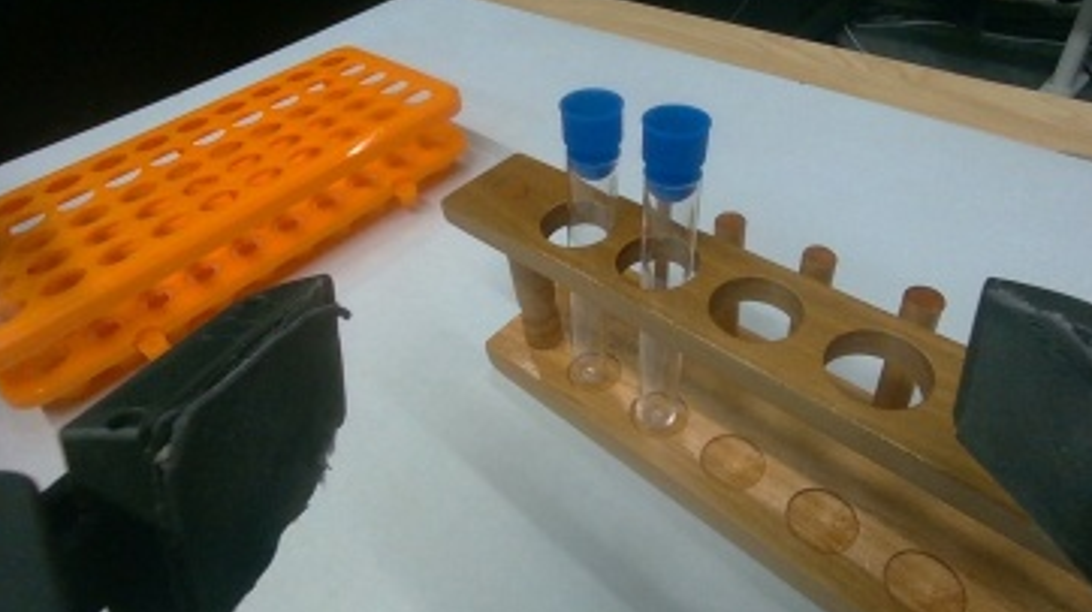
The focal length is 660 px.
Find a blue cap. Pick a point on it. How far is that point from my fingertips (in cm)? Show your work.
Where the fingertips would meet: pixel (632, 306), depth ≈ 11.2 cm
Blue cap: pixel (589, 107), depth ≈ 16.4 cm
Ahead = object depth - fingertip depth = 16.4 - 11.2 = 5.2 cm
Right of the fingertips ≈ -0.7 cm
Down from the fingertips ≈ -4.7 cm
Total distance = √(ahead² + right² + down²) = √(5.2² + (-0.7)² + (-4.7)²) = 7.0 cm
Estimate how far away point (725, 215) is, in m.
0.207
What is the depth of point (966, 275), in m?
0.275
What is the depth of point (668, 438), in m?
0.217
